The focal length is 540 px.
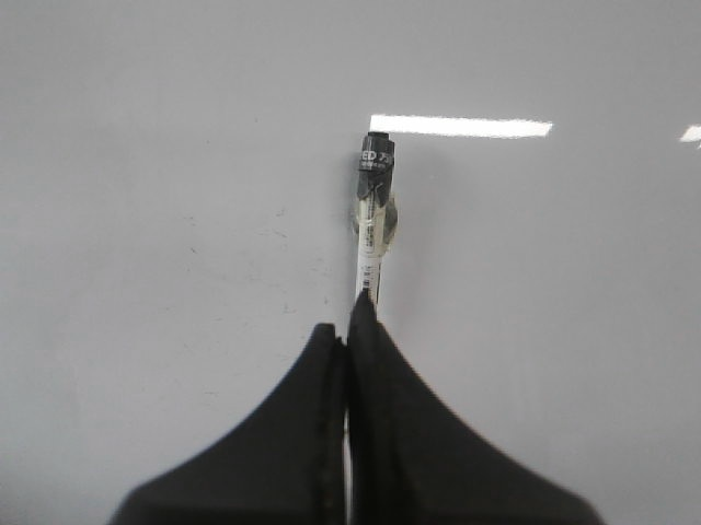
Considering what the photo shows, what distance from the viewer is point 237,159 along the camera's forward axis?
13.29 inches

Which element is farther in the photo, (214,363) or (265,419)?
(214,363)

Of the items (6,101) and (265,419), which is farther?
(6,101)

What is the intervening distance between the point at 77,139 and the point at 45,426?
0.194m

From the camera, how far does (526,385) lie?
1.225 ft

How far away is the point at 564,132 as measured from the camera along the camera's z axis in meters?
0.341

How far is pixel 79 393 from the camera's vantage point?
361 mm

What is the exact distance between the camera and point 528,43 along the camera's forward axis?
1.080 feet

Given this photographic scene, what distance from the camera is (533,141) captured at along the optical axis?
34.2 cm

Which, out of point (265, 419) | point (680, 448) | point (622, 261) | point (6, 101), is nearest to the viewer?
point (265, 419)

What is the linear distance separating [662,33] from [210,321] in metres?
0.337

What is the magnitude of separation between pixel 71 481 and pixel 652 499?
1.358ft

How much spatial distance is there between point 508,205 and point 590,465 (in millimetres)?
200

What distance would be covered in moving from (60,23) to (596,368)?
0.406 metres

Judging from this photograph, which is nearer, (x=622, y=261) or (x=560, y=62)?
(x=560, y=62)

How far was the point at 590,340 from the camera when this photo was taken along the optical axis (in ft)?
1.211

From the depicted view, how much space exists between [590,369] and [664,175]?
0.452ft

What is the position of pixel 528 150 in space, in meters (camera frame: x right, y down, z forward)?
(0.112, -0.056, 0.343)

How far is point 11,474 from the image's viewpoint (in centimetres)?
37.0

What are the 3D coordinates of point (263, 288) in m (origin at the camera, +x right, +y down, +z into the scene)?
(-0.058, 0.033, 0.354)

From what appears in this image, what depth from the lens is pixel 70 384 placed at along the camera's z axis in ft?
1.180

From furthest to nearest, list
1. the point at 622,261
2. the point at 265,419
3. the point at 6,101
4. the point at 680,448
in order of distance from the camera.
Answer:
1. the point at 680,448
2. the point at 622,261
3. the point at 6,101
4. the point at 265,419

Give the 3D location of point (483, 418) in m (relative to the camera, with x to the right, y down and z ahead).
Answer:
(0.092, 0.126, 0.377)
